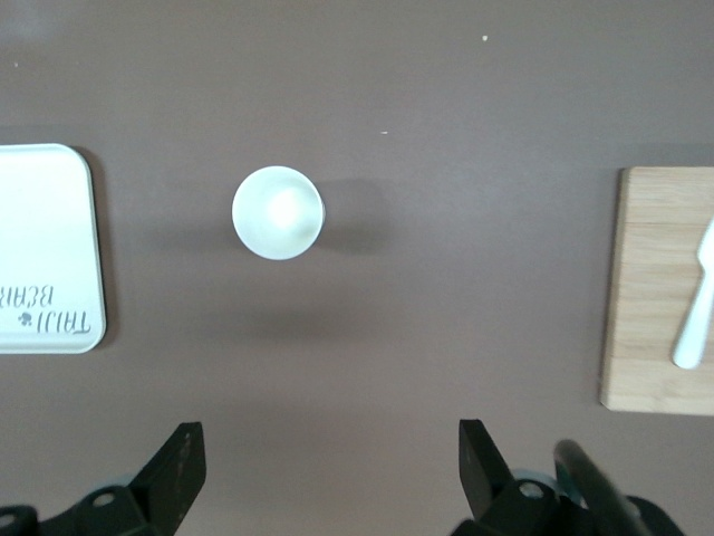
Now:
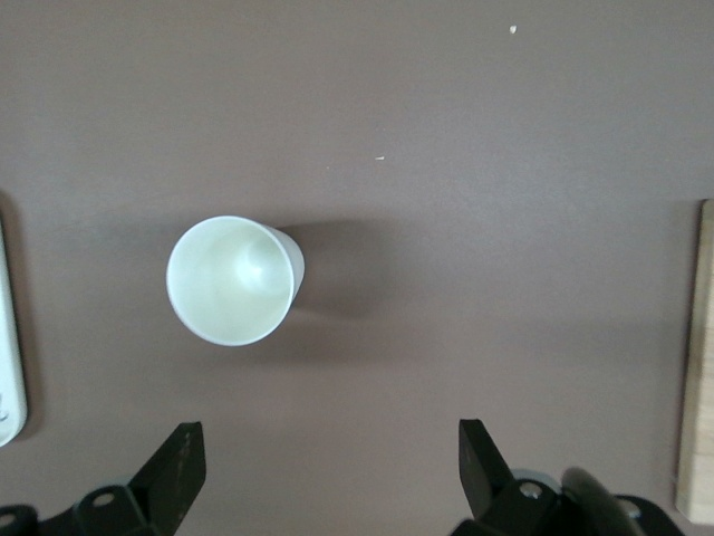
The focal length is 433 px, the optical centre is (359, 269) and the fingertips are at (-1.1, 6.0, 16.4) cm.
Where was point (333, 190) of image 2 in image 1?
[348, 155]
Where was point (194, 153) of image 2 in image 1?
[244, 124]
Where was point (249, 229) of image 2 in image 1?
[289, 179]
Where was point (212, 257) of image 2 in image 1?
[262, 200]
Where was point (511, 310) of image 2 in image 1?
[480, 250]
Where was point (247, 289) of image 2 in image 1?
[283, 227]
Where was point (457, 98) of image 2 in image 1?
[443, 88]
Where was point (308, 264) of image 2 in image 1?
[329, 210]
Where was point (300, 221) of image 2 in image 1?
[323, 178]
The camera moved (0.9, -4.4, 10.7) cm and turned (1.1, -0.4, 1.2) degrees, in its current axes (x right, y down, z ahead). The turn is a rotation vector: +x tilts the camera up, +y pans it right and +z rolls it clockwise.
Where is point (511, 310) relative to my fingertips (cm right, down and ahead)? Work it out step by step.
Match in image 1: (480, 250)
Lens distortion: small
With the camera's turn undone = (480, 250) rotated by (-1.1, 0.4, -1.2) degrees = (483, 256)
Disparity in y = 256 - 310 = -54 px
Pixels from centre = 256 - 269 = -13 px
Depth = (focal length · move down - pixels from centre · move ahead) / disparity = (433 · (-4.4) - (-13) · 10.7) / (-54) = (-1905.2 - (-139.1)) / (-54) = -1766.1 / (-54) = 32.7 cm
Right of the camera = (x - centre x) · depth / focal length = (511 - 359) · 32.7 / 433 = 11.5 cm
Down from the camera = (y - centre y) · depth / focal length = (310 - 269) · 32.7 / 433 = 3.1 cm
From the fingertips = (right, down, depth) - fingertips = (11.5, 3.1, 32.7) - (-1.1, 6.0, 16.4) = (12.6, -2.9, 16.3) cm
Between the fingers? no
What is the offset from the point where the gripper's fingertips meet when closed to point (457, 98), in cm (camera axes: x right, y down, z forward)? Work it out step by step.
Match in image 1: (443, 88)
Lens distortion: small, but the shift is too small to rely on once the turn is undone
Estimated depth ≈ 30.6 cm
Right of the camera = (x - centre x) · depth / focal length = (457 - 359) · 30.6 / 433 = 6.9 cm
Down from the camera = (y - centre y) · depth / focal length = (98 - 269) · 30.6 / 433 = -12.1 cm
From the fingertips = (right, down, depth) - fingertips = (6.9, -12.1, 30.6) - (-1.1, 6.0, 16.4) = (8.0, -18.1, 14.2) cm
Between the fingers? no
